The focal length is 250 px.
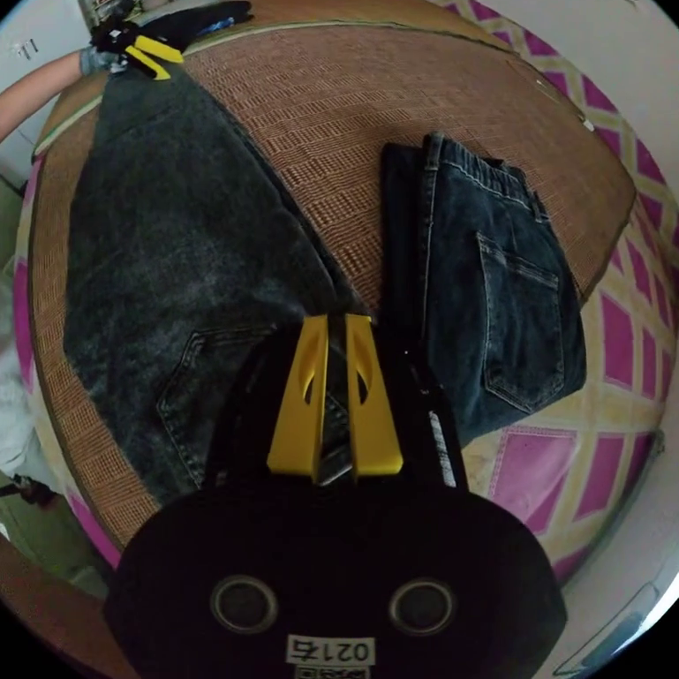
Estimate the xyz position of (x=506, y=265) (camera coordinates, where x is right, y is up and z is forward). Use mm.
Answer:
(216, 92, 272)

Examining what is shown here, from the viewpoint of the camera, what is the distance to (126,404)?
0.231m

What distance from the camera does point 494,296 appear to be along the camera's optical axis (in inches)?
10.00

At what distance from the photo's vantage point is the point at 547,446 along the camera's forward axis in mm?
312

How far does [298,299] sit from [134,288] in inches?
8.64

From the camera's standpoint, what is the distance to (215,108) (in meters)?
0.297

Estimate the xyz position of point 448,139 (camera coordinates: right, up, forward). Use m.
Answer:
(0.153, 0.276, 0.260)

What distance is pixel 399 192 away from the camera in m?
0.285

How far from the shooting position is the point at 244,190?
0.284m

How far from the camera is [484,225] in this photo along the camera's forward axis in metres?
0.261

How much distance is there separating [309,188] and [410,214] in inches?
5.49

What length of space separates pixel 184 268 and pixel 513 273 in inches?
16.46

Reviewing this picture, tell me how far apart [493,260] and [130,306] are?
0.453 meters

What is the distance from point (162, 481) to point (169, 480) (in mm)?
13

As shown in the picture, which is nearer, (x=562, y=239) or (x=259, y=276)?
(x=259, y=276)

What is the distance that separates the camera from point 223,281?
0.270 meters

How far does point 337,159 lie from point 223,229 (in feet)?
0.642

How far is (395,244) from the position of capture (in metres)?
0.281

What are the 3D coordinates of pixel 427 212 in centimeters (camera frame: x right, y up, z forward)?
(10.6, 15.0, 26.3)
